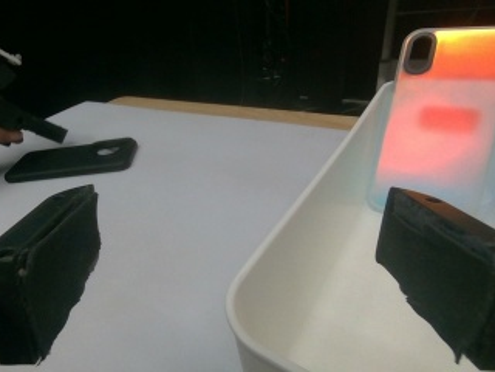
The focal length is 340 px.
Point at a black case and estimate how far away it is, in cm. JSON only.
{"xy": [73, 158], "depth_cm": 44.3}
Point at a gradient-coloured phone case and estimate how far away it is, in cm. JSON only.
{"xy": [447, 117], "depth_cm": 25.1}
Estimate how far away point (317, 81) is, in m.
1.854
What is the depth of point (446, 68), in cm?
24.7
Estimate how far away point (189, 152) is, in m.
0.435
